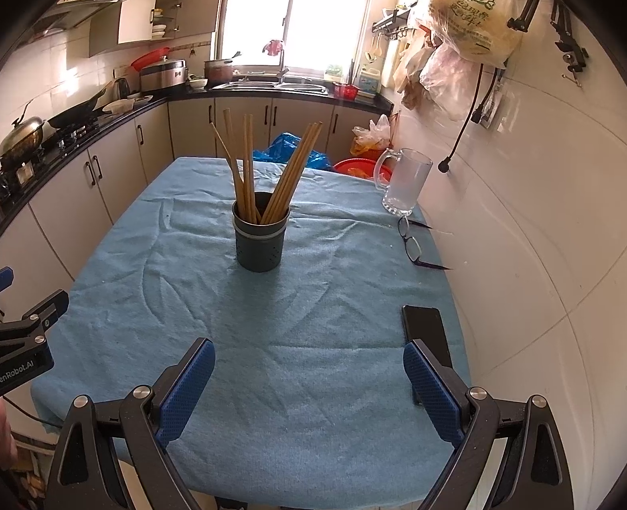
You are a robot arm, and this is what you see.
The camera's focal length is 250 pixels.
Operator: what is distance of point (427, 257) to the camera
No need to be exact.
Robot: 19in
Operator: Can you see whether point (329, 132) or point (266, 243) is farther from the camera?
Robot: point (329, 132)
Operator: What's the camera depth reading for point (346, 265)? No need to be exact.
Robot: 17in
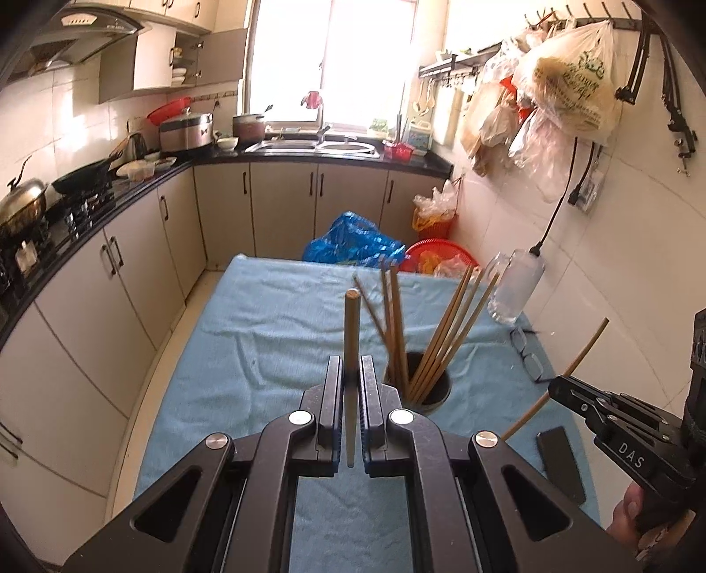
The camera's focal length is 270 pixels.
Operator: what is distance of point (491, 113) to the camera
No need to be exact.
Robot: 28in
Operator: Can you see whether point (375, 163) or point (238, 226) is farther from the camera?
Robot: point (238, 226)
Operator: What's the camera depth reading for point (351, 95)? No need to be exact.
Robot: 60in
